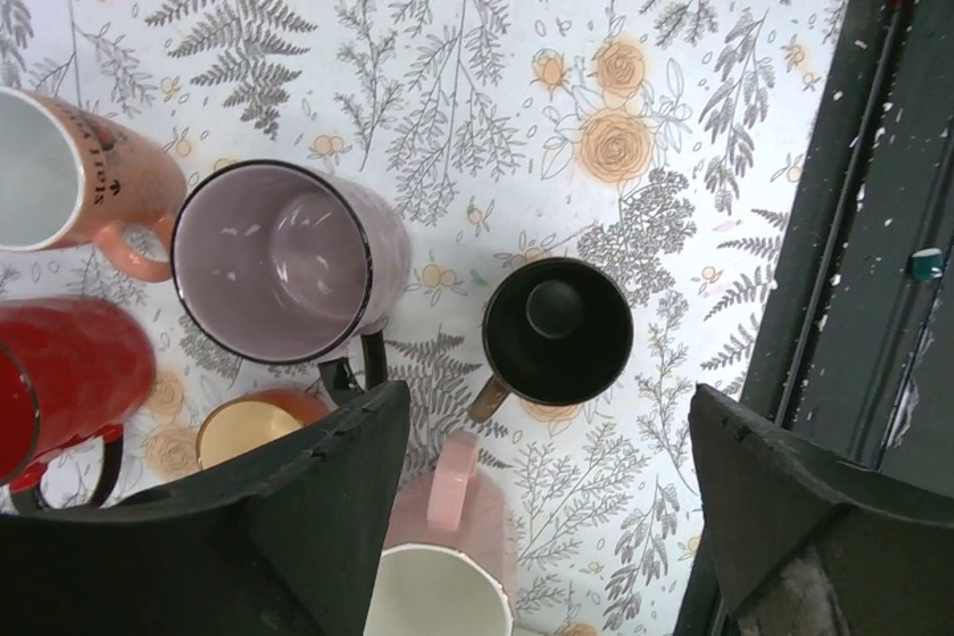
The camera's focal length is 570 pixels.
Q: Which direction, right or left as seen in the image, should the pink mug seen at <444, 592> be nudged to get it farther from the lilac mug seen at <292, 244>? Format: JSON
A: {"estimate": "right"}
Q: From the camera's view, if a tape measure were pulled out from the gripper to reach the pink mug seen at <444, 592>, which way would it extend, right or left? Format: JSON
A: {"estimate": "left"}
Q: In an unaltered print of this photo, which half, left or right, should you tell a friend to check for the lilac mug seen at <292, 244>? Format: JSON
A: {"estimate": "left"}
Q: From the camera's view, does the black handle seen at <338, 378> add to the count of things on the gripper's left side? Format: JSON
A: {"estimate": "yes"}
